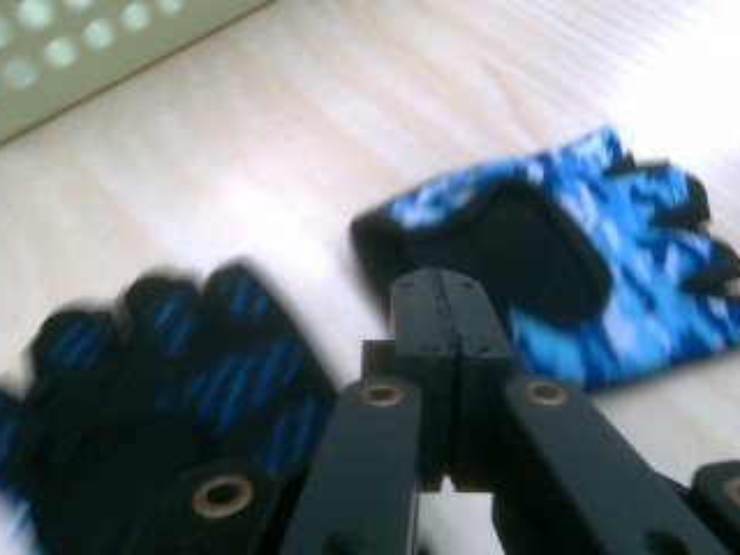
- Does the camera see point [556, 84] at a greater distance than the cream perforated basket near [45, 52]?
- Yes
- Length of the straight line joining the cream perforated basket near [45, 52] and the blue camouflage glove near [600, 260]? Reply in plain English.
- Looks like 20.1 cm.
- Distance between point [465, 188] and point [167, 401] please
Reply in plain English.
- Best guess: 11.6 cm.
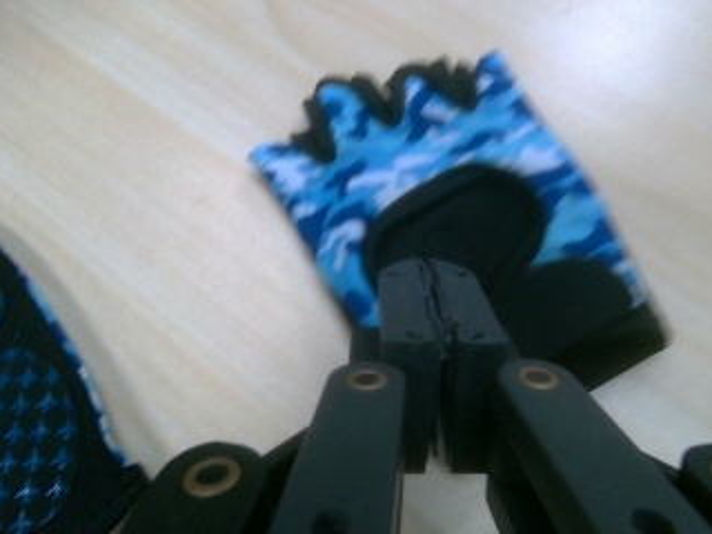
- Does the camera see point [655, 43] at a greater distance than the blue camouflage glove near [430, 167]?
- Yes
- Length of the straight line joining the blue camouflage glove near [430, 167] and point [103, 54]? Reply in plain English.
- Looks like 13.4 cm.
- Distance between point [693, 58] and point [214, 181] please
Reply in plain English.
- Best guess: 17.7 cm.
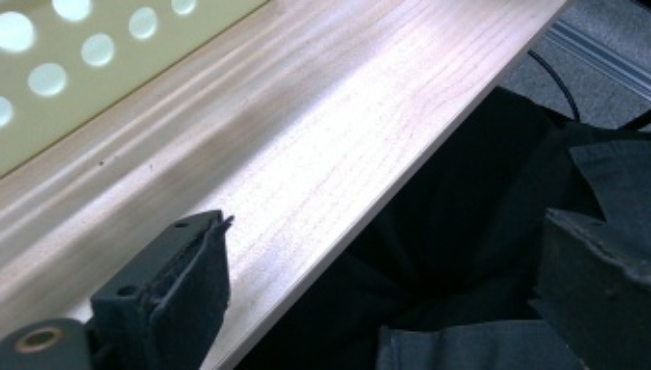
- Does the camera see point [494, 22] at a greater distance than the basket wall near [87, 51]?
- Yes
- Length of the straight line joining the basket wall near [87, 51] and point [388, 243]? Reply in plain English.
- Looks like 21.2 cm.
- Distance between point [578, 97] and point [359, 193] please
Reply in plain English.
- Best guess: 144.4 cm.
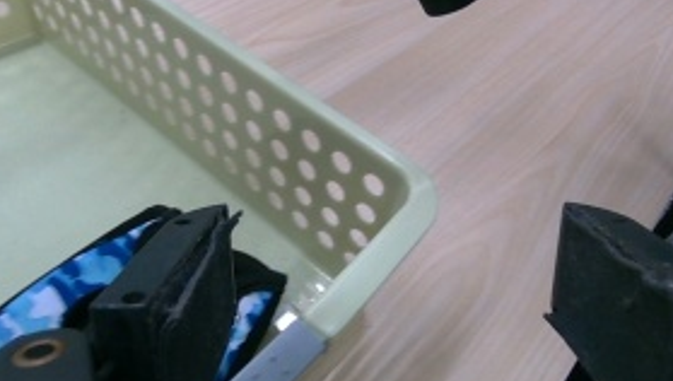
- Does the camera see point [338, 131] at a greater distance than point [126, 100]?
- No
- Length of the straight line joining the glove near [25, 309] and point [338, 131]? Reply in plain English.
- Looks like 13.0 cm.
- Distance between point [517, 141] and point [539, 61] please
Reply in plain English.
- Best guess: 9.5 cm.
